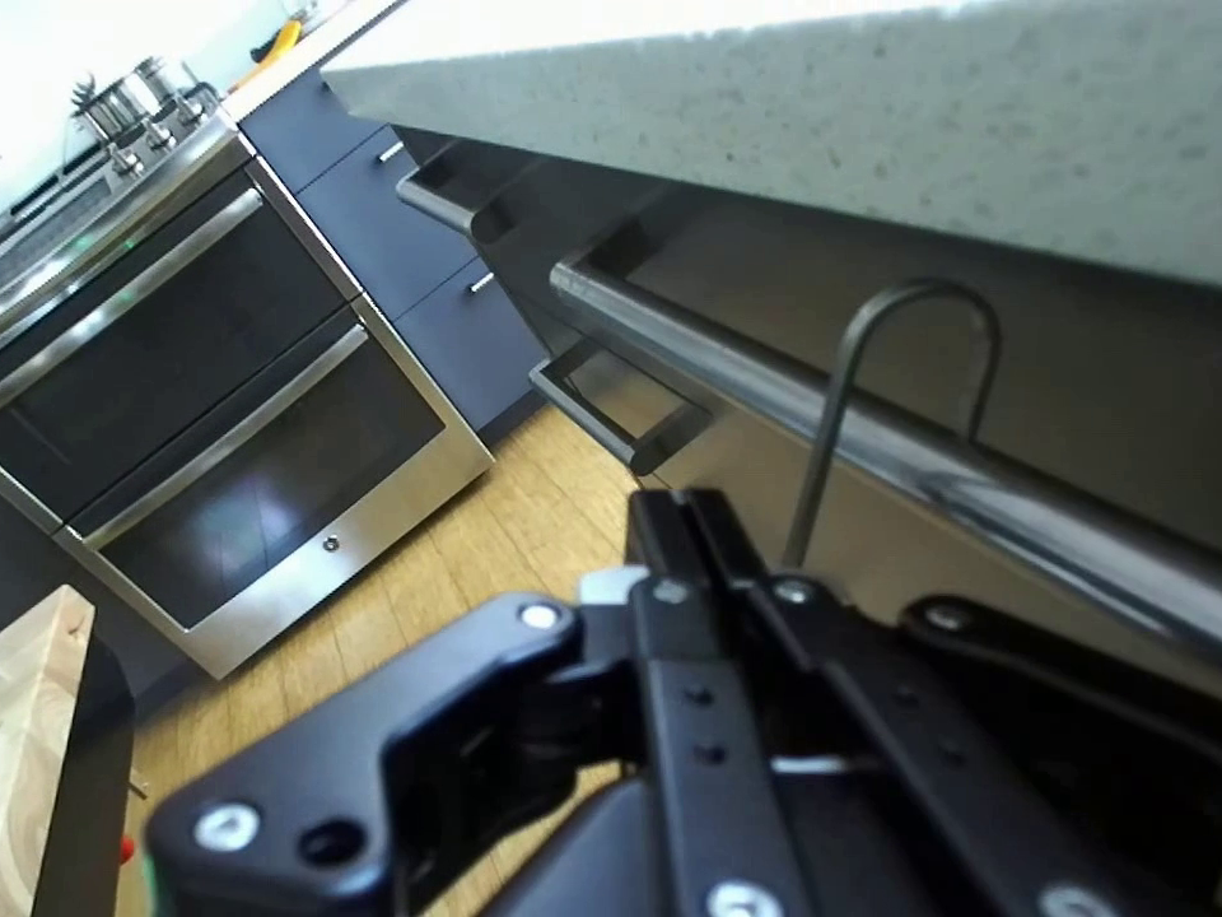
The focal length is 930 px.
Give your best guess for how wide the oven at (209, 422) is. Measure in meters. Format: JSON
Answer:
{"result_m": 0.709}
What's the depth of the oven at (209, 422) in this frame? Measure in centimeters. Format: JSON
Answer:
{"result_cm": 170.6}
